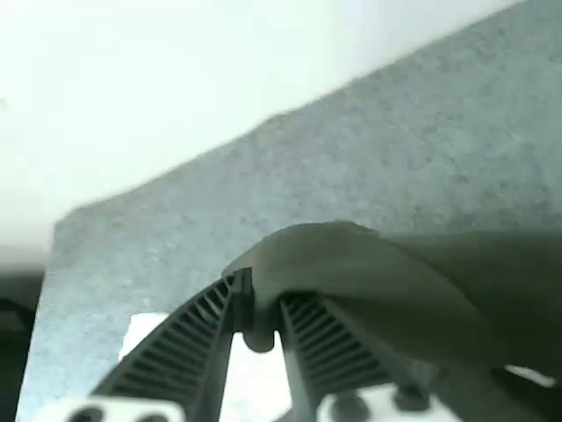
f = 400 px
(1) Which is nearest the camera out of the spot at column 522, row 133 and the spot at column 87, row 90?
a) the spot at column 87, row 90
b) the spot at column 522, row 133
Solution: b) the spot at column 522, row 133
(2) How far would I have to move to get from the spot at column 201, row 248 to the spot at column 434, row 200 in a straight line?
a) 38.4 centimetres
b) 25.1 centimetres
Solution: b) 25.1 centimetres
(3) Tell me which of the spot at column 57, row 319 and the spot at column 434, row 200 sits nearer to the lens.
a) the spot at column 57, row 319
b) the spot at column 434, row 200
Solution: b) the spot at column 434, row 200
(4) Say the depth of the spot at column 97, row 40.
a) 38.6 centimetres
b) 12.3 centimetres
c) 21.8 centimetres
Solution: a) 38.6 centimetres
(5) I'm wondering how far the spot at column 57, row 319 is from the spot at column 97, row 40.
a) 15.4 centimetres
b) 33.8 centimetres
Solution: b) 33.8 centimetres
(6) Depth reading at the spot at column 201, row 248?
a) 44.9 centimetres
b) 88.3 centimetres
c) 173.4 centimetres
Solution: a) 44.9 centimetres
(7) How far away from the viewer does the spot at column 553, row 156 sit?
a) 32.7 centimetres
b) 20.3 centimetres
c) 52.6 centimetres
Solution: a) 32.7 centimetres
